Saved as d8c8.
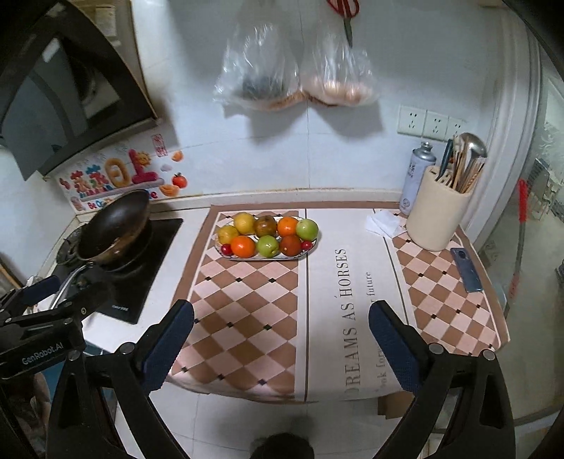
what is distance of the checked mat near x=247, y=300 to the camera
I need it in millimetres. 487 mm
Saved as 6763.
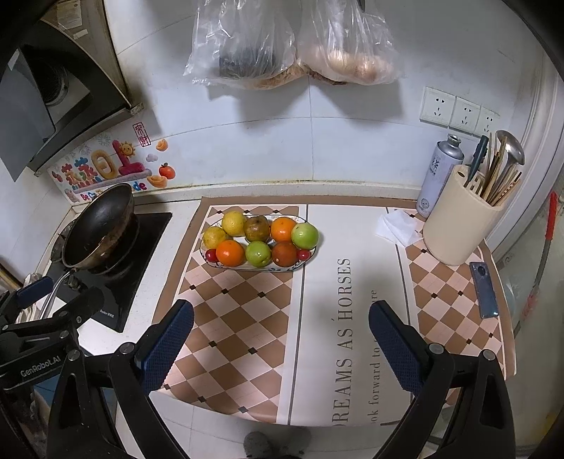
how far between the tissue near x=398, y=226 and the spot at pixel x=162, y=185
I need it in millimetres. 744 mm
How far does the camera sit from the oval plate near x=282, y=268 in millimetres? 466 mm
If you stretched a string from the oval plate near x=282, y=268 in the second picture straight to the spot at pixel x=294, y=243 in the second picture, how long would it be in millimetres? 61 mm
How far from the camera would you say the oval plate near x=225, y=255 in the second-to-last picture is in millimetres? 557 mm
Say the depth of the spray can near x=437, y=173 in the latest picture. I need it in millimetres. 415 mm
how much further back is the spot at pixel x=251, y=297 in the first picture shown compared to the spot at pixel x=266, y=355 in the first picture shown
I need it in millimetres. 99 mm
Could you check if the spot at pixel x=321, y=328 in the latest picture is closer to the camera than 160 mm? nope
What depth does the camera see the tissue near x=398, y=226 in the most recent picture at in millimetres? 503 mm
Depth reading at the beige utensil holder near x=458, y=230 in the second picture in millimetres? 354 mm
